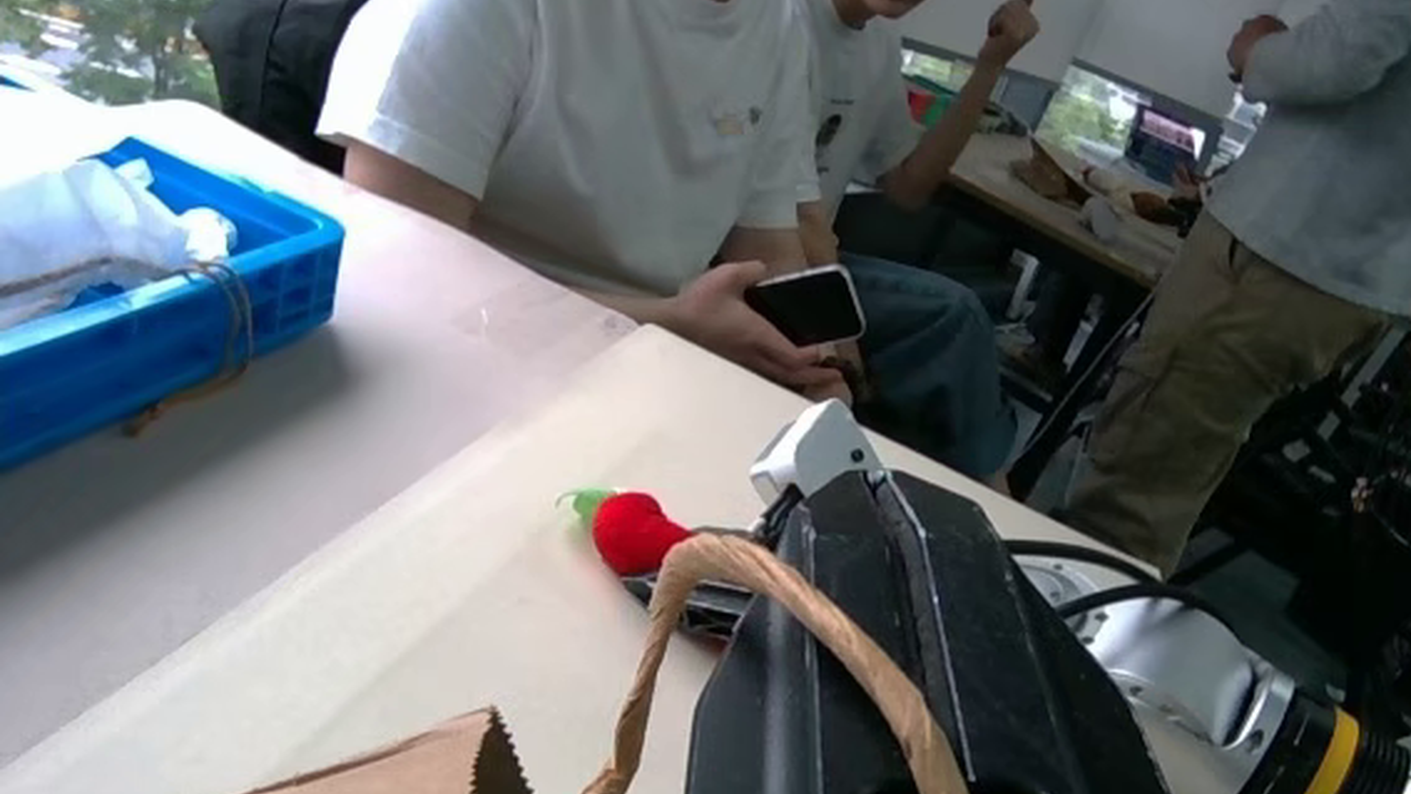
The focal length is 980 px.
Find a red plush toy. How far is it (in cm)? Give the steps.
Position in the image: (633, 533)
Endpoints: (598, 549), (651, 496)
Apparent size = sqrt((651 - 598)^2 + (549 - 496)^2) = 75 px
Actual size ≈ 3.4 cm
Depth = focal length * actual size / apparent size = 980 * 3.4 / 75 = 44.4 cm
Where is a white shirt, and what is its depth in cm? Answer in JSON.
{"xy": [533, 60], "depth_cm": 74.9}
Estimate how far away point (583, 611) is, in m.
0.43
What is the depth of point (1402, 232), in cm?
117.9
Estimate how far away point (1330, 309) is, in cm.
122.5
